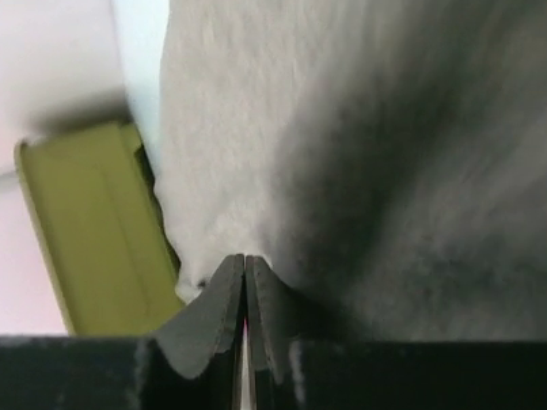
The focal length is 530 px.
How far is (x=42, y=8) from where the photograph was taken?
47.1 centimetres

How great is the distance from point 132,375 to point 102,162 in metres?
0.73

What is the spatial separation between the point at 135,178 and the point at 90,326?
0.680ft

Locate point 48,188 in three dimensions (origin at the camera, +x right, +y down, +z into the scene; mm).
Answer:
(-305, -23, 704)

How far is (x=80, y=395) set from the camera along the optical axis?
0.109 ft

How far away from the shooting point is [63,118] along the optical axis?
29.41 inches

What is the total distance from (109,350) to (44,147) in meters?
0.75

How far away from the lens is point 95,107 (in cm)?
74.9

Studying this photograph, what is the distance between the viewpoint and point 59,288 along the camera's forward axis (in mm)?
685

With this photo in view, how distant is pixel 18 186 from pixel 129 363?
3.318 feet

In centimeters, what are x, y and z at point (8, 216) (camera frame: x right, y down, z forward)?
(-47.5, 2.1, 92.7)

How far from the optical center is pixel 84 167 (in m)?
0.72

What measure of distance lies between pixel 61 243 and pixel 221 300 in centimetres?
63.8

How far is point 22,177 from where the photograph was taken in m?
0.70

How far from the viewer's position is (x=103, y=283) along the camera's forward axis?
0.70 meters

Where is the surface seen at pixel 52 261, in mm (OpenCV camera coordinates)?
(-292, 75, 689)

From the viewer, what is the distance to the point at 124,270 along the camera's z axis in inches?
27.82

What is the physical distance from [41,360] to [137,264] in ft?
2.30
